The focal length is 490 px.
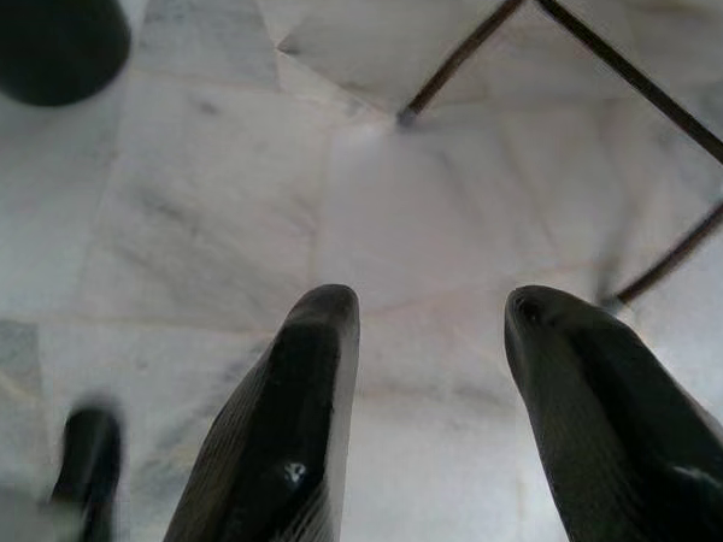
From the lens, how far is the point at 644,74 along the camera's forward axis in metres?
0.83

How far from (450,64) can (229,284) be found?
0.46 meters

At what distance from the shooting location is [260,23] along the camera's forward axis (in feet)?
2.58

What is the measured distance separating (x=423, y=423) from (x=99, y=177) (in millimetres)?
592

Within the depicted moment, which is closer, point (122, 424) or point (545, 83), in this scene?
point (122, 424)

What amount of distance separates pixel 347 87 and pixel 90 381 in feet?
1.87

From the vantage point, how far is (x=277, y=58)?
2.541ft

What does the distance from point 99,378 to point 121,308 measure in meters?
0.10

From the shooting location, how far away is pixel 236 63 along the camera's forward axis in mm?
768

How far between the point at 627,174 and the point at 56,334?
90.9cm

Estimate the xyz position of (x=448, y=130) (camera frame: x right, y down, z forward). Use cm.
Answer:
(14.1, -23.0, 79.0)

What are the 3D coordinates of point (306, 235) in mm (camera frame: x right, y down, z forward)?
(-81, -53, 710)

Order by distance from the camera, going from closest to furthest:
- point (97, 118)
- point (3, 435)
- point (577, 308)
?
point (577, 308), point (3, 435), point (97, 118)

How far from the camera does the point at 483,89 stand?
0.81m

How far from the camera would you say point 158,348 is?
65.9 centimetres

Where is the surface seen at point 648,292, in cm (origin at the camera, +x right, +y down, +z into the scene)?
(43.7, 3.2, 74.1)

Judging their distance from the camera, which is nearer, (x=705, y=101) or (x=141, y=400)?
(x=141, y=400)

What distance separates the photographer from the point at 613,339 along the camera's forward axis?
0.07 meters

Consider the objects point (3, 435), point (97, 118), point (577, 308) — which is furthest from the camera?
point (97, 118)

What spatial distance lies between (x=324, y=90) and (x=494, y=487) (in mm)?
632

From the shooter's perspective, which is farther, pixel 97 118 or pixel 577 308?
pixel 97 118

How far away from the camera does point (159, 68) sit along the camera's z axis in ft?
2.52

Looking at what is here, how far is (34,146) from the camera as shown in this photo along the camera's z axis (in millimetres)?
759
